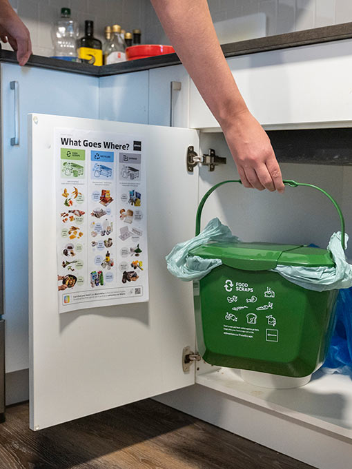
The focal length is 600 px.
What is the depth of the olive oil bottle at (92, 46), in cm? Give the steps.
Opposite edges: (89, 19), (92, 64)
Actual span ≈ 16.7 cm
Apparent span = sqrt((92 - 89)^2 + (64 - 19)^2) = 45 px
Distance from the camera = focal length * actual span / apparent span = 600 * 16.7 / 45 = 222.7 cm
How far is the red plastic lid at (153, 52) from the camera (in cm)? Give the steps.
Opposite edges: (125, 54), (173, 47)
Actual span ≈ 15.5 cm
Apparent span = sqrt((173 - 125)^2 + (54 - 47)^2) = 49 px
Distance from the camera = focal length * actual span / apparent span = 600 * 15.5 / 49 = 189.8 cm
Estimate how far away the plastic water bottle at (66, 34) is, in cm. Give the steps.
Opposite edges: (64, 7), (64, 59)
Actual span ≈ 19.7 cm
Apparent span = 59 - 7 = 52 px
Distance from the camera = focal length * actual span / apparent span = 600 * 19.7 / 52 = 227.3 cm
